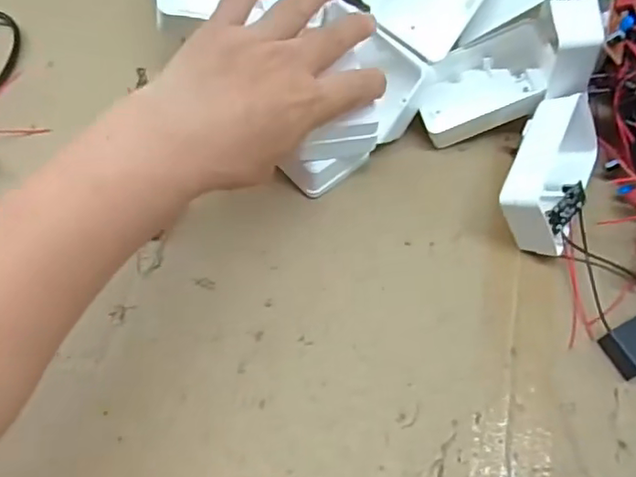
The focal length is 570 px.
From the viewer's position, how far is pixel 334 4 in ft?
1.25

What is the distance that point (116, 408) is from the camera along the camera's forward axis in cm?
31.0

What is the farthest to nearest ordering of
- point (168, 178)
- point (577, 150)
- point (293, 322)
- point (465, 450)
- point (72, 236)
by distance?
point (577, 150) → point (293, 322) → point (465, 450) → point (168, 178) → point (72, 236)

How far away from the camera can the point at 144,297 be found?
1.124 ft

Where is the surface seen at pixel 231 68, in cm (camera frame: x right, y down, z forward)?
(-4.3, -8.2, 29.0)

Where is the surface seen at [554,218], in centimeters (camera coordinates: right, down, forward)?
(14.2, -1.1, 34.3)

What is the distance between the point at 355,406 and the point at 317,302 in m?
0.07

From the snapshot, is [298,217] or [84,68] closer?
[298,217]

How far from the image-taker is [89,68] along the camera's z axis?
0.42 meters

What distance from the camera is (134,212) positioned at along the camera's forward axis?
24.3 centimetres

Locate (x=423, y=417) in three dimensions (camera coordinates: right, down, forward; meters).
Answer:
(0.059, 0.101, 0.313)

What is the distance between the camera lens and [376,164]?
0.39 metres

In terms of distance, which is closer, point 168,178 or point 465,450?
point 168,178

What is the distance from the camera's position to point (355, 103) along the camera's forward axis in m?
0.32

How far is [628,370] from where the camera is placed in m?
0.32

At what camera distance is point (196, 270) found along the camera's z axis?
0.35 m

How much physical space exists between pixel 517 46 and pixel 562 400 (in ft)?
0.77

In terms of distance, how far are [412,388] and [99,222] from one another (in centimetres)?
19.1

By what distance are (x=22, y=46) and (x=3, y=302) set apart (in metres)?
0.29

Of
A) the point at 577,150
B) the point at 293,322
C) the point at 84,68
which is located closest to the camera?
the point at 293,322

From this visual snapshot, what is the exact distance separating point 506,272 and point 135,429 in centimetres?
23.8

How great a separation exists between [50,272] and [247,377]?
0.448 feet

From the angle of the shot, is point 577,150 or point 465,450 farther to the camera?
point 577,150
